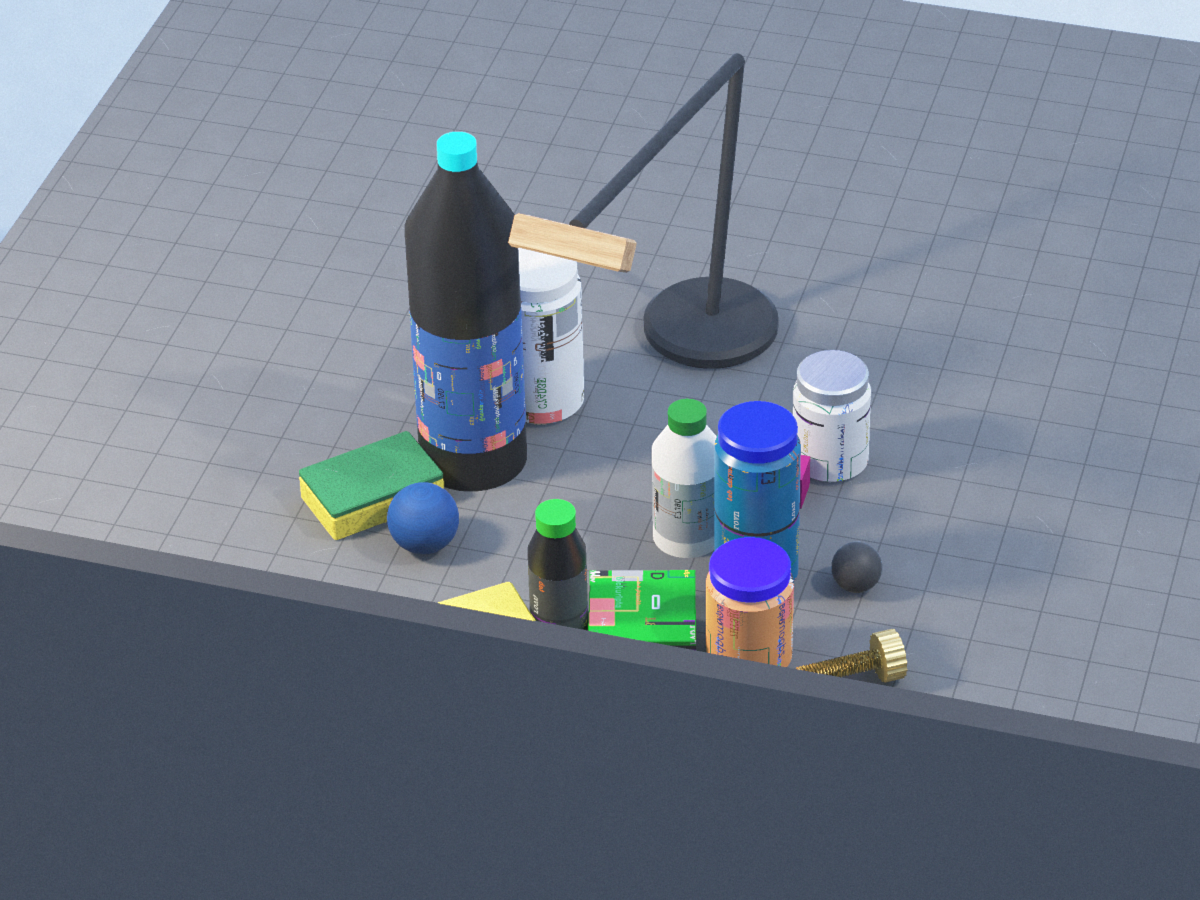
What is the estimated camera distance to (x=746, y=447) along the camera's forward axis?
2737mm

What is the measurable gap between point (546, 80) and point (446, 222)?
633mm

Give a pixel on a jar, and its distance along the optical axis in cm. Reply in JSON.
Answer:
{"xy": [551, 337], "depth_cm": 293.9}

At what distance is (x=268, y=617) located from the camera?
220.2 cm

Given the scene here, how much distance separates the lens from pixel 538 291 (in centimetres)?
291.1

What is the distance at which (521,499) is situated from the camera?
115.36 inches

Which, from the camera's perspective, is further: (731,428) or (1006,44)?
(1006,44)

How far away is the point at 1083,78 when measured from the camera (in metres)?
3.38

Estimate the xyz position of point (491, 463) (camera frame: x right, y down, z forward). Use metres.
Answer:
(-0.087, 0.011, 2.924)

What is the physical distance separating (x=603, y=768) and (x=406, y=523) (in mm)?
676

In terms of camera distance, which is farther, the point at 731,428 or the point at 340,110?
the point at 340,110

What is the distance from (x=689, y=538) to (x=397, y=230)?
0.51m

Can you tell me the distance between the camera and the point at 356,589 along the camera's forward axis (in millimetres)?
2192

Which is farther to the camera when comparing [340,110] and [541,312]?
[340,110]

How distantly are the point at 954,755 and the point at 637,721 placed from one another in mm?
192

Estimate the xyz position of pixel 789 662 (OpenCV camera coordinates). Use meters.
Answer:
(0.144, 0.161, 2.767)

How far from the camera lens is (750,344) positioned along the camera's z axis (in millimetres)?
3052

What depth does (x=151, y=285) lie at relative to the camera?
124.38 inches
